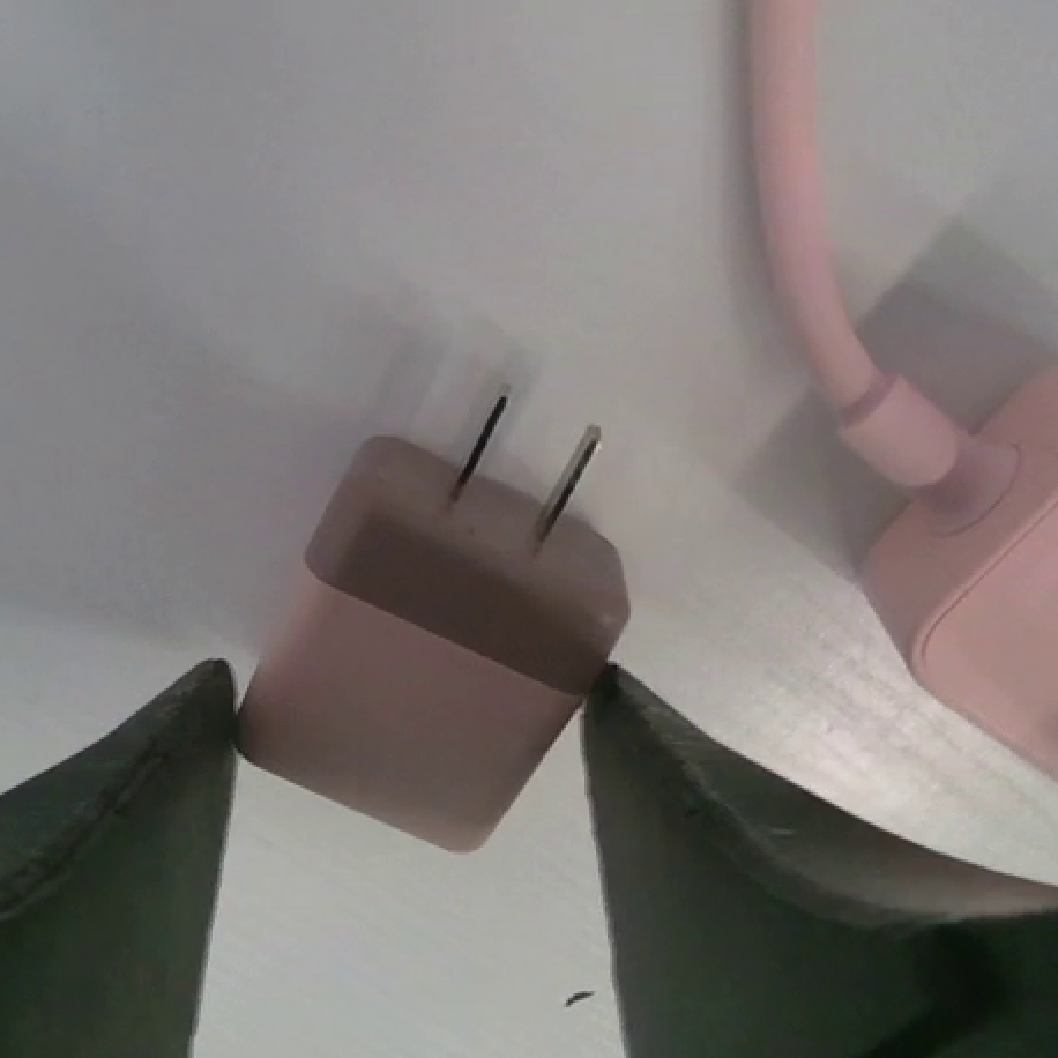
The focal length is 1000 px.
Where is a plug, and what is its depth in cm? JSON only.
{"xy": [437, 657], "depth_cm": 12.7}
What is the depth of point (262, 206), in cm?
13.3
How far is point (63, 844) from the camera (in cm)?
8.0
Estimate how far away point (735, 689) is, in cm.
15.4
